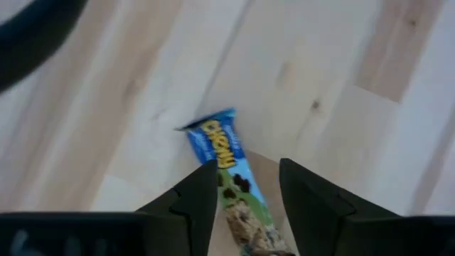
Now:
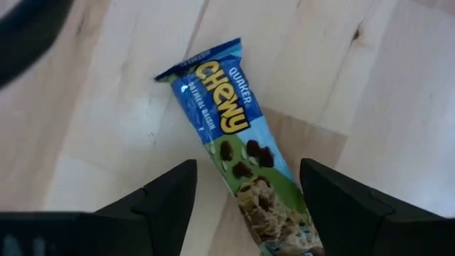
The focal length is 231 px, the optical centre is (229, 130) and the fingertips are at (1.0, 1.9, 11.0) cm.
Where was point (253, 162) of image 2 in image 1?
[237, 188]
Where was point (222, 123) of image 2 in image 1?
[218, 161]
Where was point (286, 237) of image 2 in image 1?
[257, 241]
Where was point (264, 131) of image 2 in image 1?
[246, 168]
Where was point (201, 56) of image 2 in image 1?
[207, 117]
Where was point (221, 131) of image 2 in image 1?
[217, 166]
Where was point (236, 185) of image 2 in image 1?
[224, 203]
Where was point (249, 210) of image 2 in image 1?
[233, 221]
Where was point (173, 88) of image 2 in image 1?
[187, 136]
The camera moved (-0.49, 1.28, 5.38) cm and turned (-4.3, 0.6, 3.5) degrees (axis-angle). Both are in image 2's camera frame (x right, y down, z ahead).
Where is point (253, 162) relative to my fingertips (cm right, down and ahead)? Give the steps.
Same point in image 1: (237, 188)
Lens distortion: small
Corrected for the turn = (237, 188) rotated by (4.3, -0.6, -3.5) degrees = (237, 169)
Parallax in x = 237 - 253 = -16 px
Pixels from centre = 237 - 229 = 8 px
Depth = (focal length × move right - pixels from centre × move ahead) / parallax = (231 × (-0.49) - 8 × 5.38) / (-16) = (-113.19 - 43.04) / (-16) = -156.23 / (-16) = 9.8 cm
Right of the camera = (x - centre x) × depth / focal length = (253 - 229) × 9.8 / 231 = 1.0 cm
Down from the camera = (y - centre y) × depth / focal length = (162 - 130) × 9.8 / 231 = 1.4 cm
Offset = (right, down, depth) - fingertips = (1.0, 1.4, 9.8) - (1.0, 1.9, 11.0) = (0.0, -0.5, -1.2) cm
Between the fingers? yes
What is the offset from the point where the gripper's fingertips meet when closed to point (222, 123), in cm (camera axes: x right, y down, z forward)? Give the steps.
Same point in image 1: (218, 161)
Lens distortion: small
Corrected for the turn = (218, 161) rotated by (4.3, -0.6, -3.5) degrees = (217, 144)
Parallax in y = 144 - 123 = 21 px
Pixels from centre = 144 - 130 = 14 px
Depth = (focal length × move down - pixels from centre × move ahead) / parallax = (231 × 1.28 - 14 × 5.38) / 21 = (295.68 - 75.32) / 21 = 220.36 / 21 = 10.5 cm
Right of the camera = (x - centre x) × depth / focal length = (222 - 229) × 10.5 / 231 = -0.3 cm
Down from the camera = (y - centre y) × depth / focal length = (123 - 130) × 10.5 / 231 = -0.3 cm
Offset = (right, down, depth) - fingertips = (-0.3, -0.3, 10.5) - (1.0, 1.9, 11.0) = (-1.3, -2.2, -0.5) cm
Between the fingers? no
